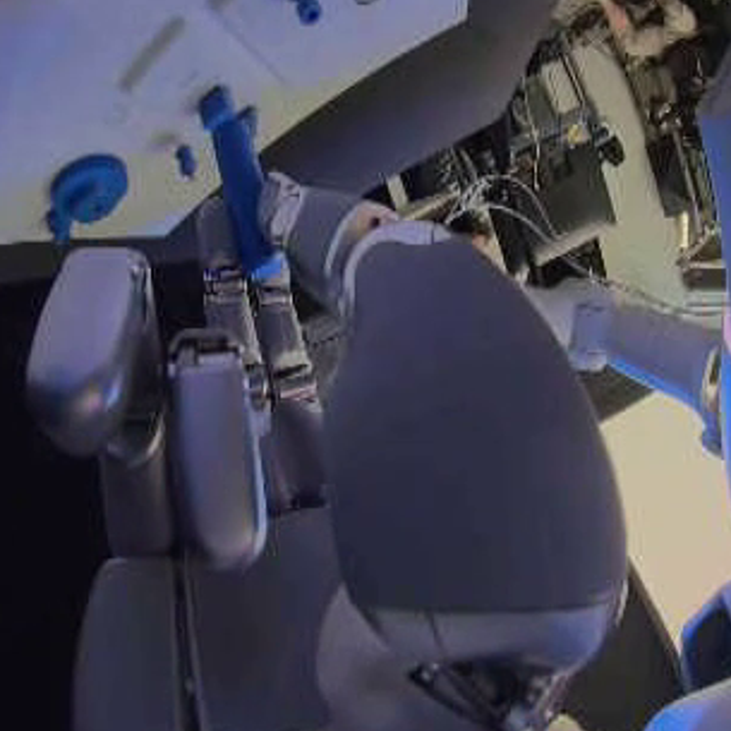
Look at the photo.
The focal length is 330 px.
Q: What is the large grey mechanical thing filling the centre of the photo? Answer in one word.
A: Hand
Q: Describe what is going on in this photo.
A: A grey robotic hand is seen up close, with its fingers around a long blue part beside a pale work surface. Other blue parts, including a round one, are on that surface. In the background there is a clutter of cables and equipment.
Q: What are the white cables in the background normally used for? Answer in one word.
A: Connecting
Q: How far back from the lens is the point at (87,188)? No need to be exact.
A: Roughly 16 centimetres.
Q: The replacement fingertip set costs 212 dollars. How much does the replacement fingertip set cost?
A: 212 dollars
